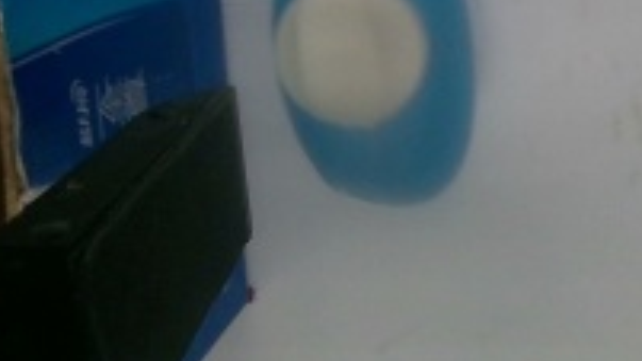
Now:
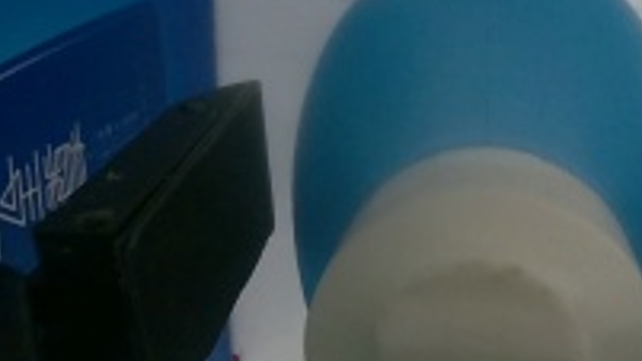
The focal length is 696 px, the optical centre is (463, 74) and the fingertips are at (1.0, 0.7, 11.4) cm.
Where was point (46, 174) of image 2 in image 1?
[124, 94]
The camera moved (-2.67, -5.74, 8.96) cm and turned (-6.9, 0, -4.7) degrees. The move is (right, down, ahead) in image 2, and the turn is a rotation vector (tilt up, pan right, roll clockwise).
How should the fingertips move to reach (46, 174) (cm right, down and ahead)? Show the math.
In image 1: (124, 94)
Lens distortion: small
Without the rotation = (124, 94) rotated by (6.9, 0, 4.7) degrees = (125, -18)
Disparity in y = -18 − 174 = -192 px
Pixels from centre = -18 − 74 = -92 px
Depth = (focal length × move down − pixels from centre × move ahead) / disparity = (696 × (-5.74) − (-92) × 8.96) / (-192) = (-3995.04 − (-824.32)) / (-192) = -3170.72 / (-192) = 16.5 cm
Right of the camera ≈ -10.0 cm
Down from the camera ≈ 2.4 cm
Offset = (right, down, depth) − fingertips = (-10.0, 2.4, 16.5) − (1.0, 0.7, 11.4) = (-11.0, 1.7, 5.1) cm
Between the fingers? no
